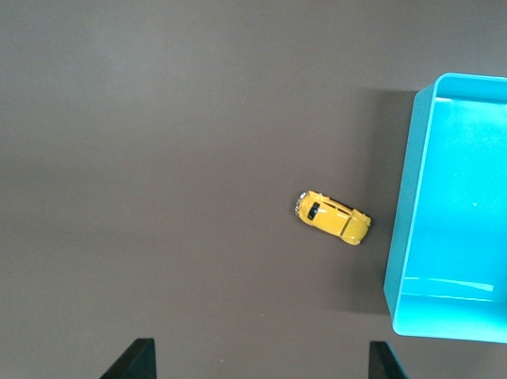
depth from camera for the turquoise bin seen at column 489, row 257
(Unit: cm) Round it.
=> Estimated at 54 cm.
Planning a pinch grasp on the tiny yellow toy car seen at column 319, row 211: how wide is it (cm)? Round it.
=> The tiny yellow toy car seen at column 319, row 211: about 4 cm.
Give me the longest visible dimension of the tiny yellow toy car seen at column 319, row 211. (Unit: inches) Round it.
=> Estimated 4 in.
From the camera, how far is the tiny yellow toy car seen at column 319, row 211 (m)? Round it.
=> Maybe 0.51 m.
